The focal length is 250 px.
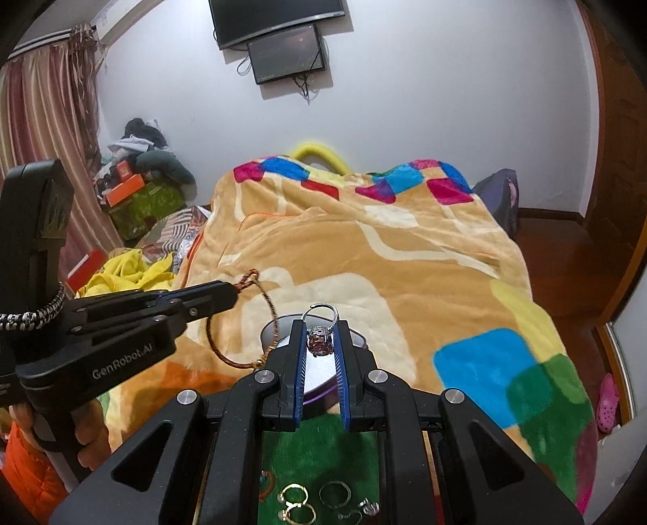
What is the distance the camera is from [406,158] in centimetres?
127.2

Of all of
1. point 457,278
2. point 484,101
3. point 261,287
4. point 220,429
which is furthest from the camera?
point 484,101

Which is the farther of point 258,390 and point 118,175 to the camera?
point 118,175

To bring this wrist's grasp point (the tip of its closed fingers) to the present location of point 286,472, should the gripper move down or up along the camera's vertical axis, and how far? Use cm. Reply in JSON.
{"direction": "down", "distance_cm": 11.5}

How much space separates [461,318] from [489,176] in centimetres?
134.6

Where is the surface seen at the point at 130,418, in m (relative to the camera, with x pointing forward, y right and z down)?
(0.149, -0.168, 0.139)

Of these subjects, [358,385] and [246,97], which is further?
[246,97]

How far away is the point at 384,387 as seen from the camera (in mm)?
71

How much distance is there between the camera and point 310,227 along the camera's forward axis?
37.2cm

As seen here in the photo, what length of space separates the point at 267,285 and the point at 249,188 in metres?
0.387

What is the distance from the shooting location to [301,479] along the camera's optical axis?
5.15 inches

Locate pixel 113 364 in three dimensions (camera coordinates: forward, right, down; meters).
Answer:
(0.065, -0.075, 0.036)

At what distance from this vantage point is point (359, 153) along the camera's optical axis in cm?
131.6

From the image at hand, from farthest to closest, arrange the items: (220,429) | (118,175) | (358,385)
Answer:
(118,175) > (358,385) > (220,429)

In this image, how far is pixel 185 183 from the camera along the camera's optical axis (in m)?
1.596

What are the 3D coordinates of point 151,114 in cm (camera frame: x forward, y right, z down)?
(128.6, -120.6, -112.3)

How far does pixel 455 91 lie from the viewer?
0.939 metres

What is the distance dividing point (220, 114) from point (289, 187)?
114.4cm

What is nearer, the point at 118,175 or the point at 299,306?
the point at 299,306

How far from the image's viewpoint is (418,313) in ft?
0.784

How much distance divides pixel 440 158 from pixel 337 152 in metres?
0.612

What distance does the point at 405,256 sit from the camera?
30.9 cm

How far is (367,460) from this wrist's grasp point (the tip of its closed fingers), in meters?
0.105

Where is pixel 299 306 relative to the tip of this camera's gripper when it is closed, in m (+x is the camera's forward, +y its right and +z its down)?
(0.160, -0.019, 0.010)

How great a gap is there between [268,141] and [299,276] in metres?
1.324

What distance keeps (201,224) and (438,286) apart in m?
0.938

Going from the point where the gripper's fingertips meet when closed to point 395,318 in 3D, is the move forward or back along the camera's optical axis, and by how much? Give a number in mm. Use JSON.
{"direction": "forward", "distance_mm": 114}
